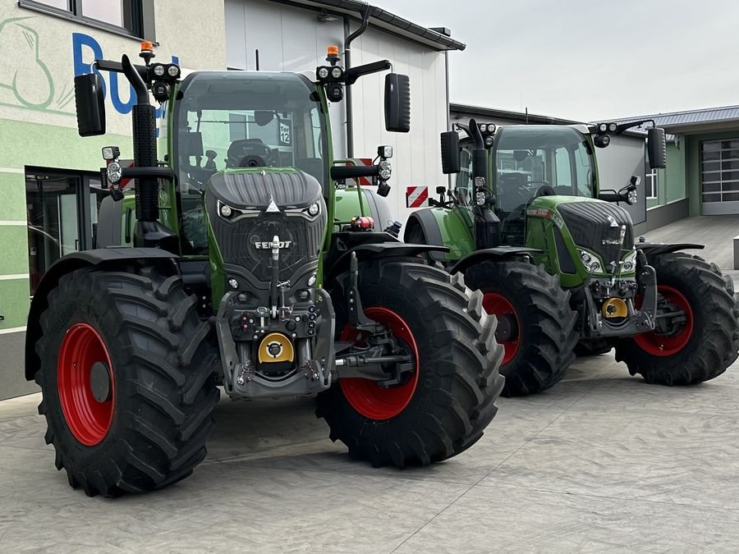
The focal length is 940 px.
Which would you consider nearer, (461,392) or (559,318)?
(461,392)

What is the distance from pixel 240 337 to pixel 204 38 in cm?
617

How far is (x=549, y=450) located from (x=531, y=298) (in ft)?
6.49

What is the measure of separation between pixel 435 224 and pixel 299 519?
553cm

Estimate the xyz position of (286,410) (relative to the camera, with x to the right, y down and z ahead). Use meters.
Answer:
(-0.64, 1.03, 7.24)

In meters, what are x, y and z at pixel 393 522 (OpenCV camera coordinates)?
(0.11, 1.15, 4.39)

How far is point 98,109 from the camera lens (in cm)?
534

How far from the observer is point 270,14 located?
12.9 metres

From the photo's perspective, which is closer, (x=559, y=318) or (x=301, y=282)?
(x=301, y=282)

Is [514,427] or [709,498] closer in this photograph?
[709,498]

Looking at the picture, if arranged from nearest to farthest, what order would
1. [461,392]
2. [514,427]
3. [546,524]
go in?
[546,524], [461,392], [514,427]

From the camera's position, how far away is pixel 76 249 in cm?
908

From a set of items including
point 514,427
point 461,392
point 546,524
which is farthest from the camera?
point 514,427

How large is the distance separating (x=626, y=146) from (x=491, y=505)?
28997 mm

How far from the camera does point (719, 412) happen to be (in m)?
6.81

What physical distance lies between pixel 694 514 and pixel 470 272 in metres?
3.95

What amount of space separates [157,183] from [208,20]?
4647mm

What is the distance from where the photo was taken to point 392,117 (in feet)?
18.3

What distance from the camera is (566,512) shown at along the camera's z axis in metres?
4.47

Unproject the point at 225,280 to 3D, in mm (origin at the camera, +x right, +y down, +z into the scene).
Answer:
(-788, 18, 5124)

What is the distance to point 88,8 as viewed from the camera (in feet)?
29.6

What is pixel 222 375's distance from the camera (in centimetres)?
490

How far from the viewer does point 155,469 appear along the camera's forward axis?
4.73 meters
